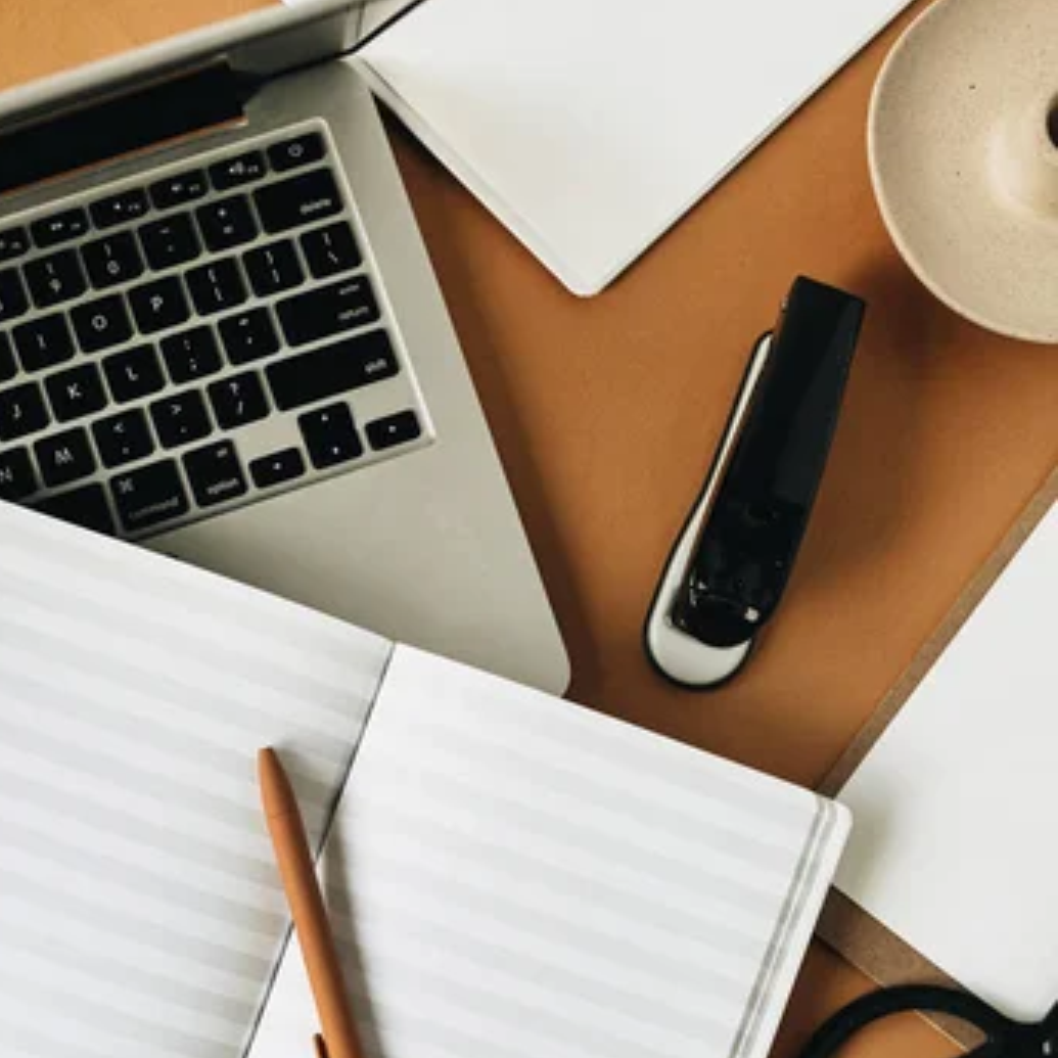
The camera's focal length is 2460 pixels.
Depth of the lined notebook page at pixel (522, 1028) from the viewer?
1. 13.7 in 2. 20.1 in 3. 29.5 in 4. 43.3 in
3.
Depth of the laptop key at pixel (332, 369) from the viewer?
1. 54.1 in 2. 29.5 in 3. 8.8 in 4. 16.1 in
2.
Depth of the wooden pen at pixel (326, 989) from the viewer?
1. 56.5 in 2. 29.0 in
2.
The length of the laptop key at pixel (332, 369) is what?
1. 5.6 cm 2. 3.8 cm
2.
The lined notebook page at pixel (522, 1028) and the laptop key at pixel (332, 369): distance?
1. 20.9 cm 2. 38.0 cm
1.
